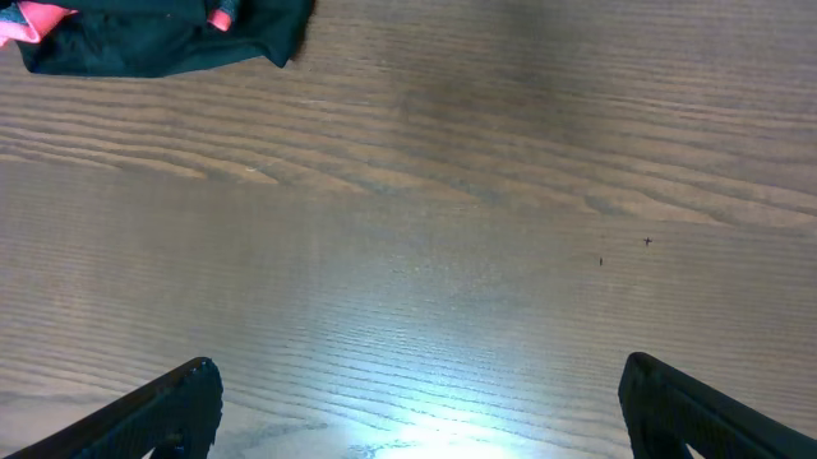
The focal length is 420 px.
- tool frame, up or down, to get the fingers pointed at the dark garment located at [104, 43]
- up
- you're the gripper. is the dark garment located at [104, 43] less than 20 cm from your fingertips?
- no
